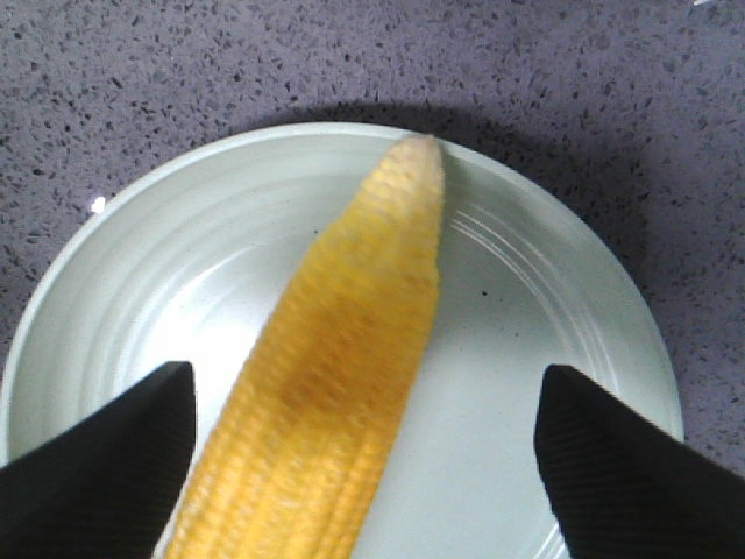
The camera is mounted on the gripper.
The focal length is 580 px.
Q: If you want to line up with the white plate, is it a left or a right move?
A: left
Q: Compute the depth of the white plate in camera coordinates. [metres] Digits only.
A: 0.179
